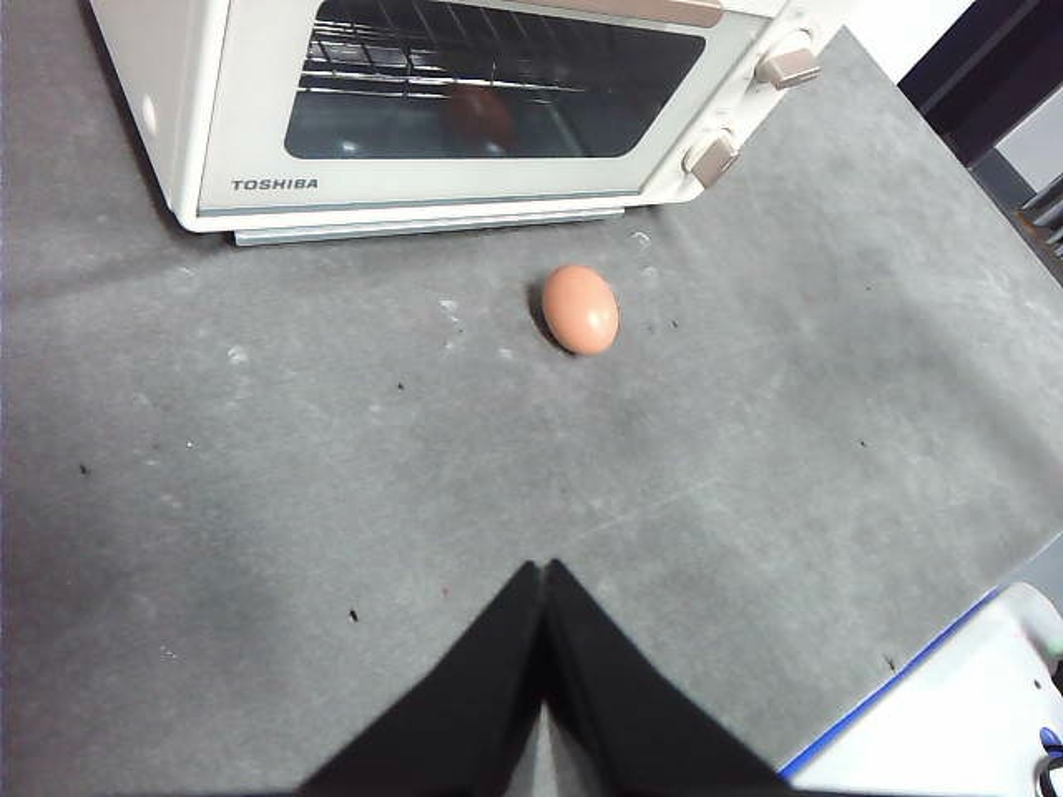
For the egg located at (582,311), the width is 4.4 centimeters.
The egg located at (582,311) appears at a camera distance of 44.6 centimeters.
